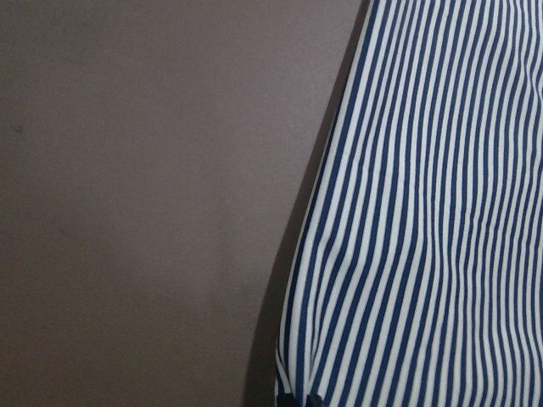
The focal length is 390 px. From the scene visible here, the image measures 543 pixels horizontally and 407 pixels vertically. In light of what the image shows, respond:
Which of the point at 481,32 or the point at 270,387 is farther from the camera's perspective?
the point at 481,32

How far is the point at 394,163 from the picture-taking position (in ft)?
0.663

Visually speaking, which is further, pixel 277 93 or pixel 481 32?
pixel 481 32

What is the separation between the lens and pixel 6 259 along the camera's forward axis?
0.456 ft

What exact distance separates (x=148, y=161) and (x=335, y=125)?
3.55 inches

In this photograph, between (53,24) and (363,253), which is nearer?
(53,24)

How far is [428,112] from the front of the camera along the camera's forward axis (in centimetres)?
22.0

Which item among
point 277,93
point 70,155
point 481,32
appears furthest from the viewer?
point 481,32

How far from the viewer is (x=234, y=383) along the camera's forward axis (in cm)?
15.7

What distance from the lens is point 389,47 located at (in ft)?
0.708

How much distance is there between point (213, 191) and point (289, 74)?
6.9cm

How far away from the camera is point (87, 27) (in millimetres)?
160

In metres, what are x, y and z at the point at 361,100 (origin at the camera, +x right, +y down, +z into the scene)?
(0.046, -0.054, 0.202)

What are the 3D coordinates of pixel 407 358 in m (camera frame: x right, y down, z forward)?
(0.069, 0.078, 0.201)

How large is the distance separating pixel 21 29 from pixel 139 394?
147 mm

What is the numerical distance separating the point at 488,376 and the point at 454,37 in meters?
0.191

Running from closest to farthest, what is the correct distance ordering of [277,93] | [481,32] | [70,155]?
[70,155] < [277,93] < [481,32]

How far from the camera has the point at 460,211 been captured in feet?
0.700

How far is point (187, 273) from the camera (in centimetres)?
15.8

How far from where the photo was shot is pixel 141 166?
158mm

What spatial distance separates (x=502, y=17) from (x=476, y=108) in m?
0.069

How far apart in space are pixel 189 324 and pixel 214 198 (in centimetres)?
5.1

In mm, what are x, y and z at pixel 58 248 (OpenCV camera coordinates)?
(-78, 15, 144)
